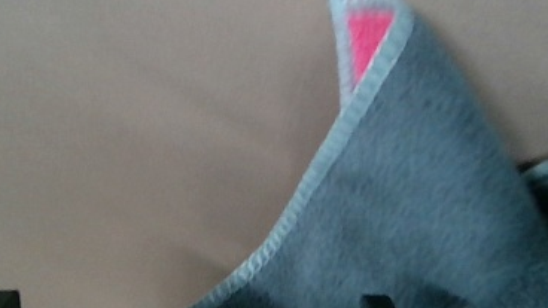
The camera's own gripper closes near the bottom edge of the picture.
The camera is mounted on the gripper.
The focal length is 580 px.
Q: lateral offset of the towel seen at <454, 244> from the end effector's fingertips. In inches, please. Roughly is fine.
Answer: right: 3 in
